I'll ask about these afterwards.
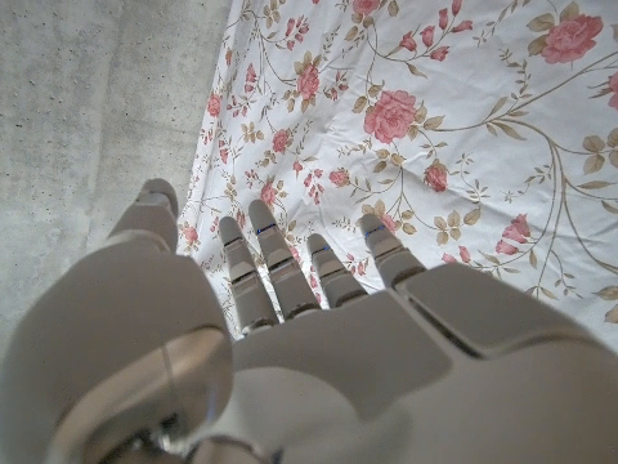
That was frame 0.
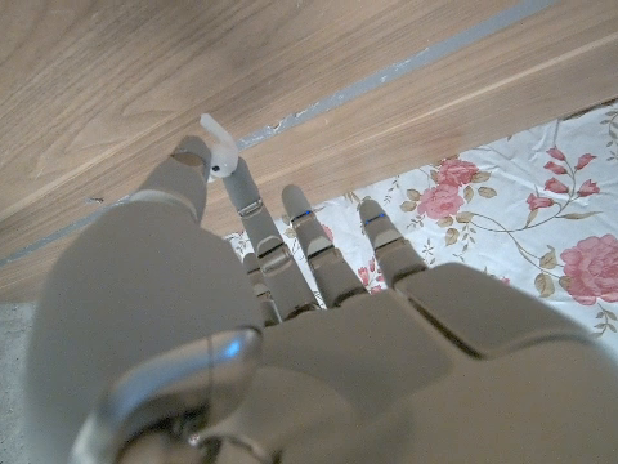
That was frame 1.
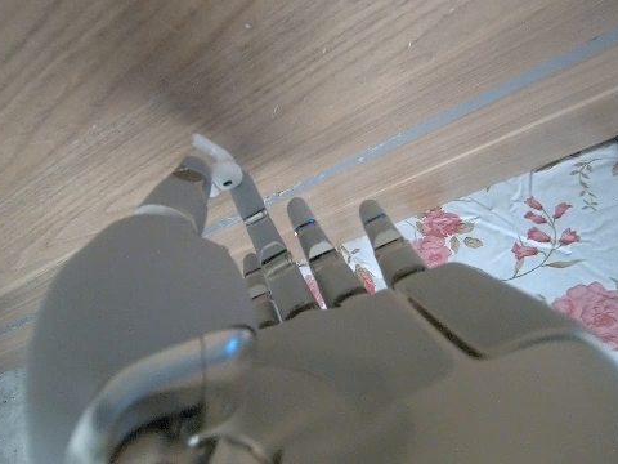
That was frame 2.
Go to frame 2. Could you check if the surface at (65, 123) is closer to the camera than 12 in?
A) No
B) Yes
B) Yes
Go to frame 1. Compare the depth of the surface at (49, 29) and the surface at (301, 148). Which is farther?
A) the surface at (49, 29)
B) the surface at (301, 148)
B) the surface at (301, 148)
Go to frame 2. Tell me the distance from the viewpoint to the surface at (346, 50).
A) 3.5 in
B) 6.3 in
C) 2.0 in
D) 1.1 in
B) 6.3 in
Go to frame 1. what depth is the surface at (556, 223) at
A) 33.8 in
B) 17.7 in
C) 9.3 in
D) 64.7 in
B) 17.7 in
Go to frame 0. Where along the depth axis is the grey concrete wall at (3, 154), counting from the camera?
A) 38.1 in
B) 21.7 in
B) 21.7 in
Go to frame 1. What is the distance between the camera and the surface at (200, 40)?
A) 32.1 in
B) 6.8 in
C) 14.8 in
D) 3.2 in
B) 6.8 in
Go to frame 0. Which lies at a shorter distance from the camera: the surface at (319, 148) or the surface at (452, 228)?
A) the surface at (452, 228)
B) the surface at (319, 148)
A) the surface at (452, 228)
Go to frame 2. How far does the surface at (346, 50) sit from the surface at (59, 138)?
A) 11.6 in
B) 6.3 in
B) 6.3 in
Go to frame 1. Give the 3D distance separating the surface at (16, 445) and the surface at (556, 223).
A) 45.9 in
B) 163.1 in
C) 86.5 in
A) 45.9 in
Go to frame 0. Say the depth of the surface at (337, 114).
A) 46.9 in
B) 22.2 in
B) 22.2 in
